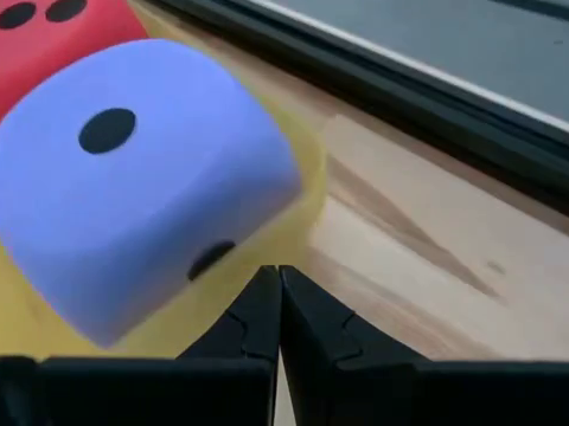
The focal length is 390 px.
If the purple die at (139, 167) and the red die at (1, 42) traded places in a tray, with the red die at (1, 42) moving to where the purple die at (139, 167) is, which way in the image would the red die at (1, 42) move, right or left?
Right
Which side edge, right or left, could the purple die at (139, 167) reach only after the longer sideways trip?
Right
